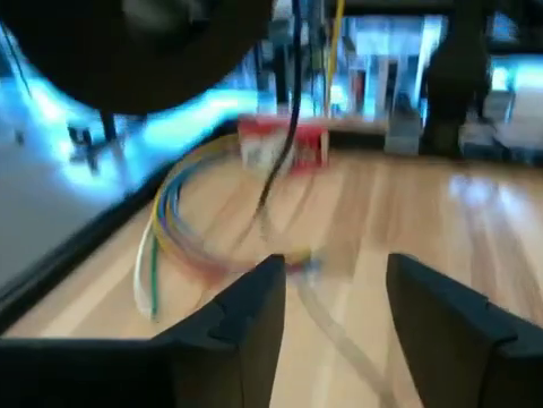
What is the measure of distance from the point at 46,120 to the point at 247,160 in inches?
135.26

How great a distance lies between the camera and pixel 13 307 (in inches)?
12.84

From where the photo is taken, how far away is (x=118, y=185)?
7.424 feet

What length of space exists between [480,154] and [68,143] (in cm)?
300.8

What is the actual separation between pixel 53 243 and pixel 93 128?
56.85 inches

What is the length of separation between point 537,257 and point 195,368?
1.368 feet

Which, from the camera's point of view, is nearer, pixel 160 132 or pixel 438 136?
pixel 438 136

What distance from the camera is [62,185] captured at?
230.1 cm

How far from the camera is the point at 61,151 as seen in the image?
274.3cm

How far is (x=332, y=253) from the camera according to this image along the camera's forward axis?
380mm

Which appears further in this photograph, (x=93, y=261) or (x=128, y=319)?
(x=93, y=261)

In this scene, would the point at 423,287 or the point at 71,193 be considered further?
the point at 71,193

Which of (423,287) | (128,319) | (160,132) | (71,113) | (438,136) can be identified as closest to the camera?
(423,287)

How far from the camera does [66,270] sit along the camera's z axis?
0.374 metres

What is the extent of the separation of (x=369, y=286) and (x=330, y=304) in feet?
0.143

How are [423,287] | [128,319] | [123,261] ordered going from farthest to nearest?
[123,261] → [128,319] → [423,287]

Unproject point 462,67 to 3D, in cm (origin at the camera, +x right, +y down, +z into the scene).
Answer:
(24.5, -17.5, 45.3)

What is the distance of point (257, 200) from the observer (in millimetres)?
477

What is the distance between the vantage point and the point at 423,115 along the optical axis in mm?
526

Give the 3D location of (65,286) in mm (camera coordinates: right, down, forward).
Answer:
(-198, 79, 363)

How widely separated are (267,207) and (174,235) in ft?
0.387

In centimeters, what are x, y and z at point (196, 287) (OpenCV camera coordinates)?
(-7.1, 7.9, 35.2)

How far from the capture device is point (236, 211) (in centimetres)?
46.0
